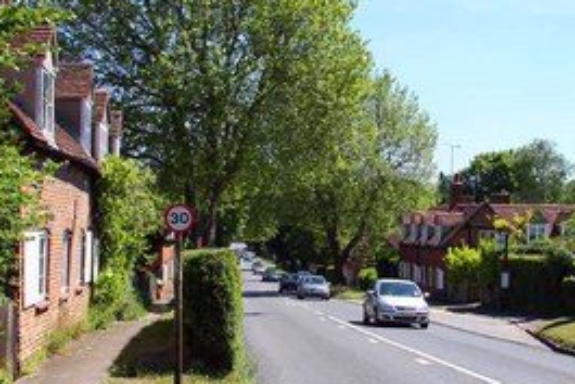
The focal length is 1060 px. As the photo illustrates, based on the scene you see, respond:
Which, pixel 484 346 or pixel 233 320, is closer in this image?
pixel 233 320

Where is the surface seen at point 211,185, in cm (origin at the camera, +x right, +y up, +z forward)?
(-285, 24, 4055)

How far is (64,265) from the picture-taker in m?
24.7

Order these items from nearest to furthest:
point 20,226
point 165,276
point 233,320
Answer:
1. point 20,226
2. point 233,320
3. point 165,276

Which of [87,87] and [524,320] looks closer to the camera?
[87,87]

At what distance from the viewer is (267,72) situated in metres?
39.0

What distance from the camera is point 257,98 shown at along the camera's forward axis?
1544 inches

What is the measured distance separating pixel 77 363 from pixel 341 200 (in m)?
55.6

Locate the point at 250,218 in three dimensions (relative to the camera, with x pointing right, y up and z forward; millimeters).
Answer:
(-2411, -1736, 70587)

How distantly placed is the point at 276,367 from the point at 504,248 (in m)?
29.7

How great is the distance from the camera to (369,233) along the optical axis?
7815 cm

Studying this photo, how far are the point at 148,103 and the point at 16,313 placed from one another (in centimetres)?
2190

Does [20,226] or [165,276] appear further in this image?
[165,276]

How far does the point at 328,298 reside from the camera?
219 ft

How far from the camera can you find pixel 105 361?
20.3 meters

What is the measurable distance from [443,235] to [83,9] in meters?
41.3

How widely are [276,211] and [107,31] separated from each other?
3831 centimetres

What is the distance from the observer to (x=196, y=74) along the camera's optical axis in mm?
37139

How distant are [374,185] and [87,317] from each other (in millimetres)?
46398

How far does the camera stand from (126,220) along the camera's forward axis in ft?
111

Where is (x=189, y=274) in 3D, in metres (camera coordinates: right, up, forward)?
(-1.62, -1.38, 17.86)

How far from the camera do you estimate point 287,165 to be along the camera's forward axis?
40.1m

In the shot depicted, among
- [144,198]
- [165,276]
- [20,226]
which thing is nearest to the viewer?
[20,226]
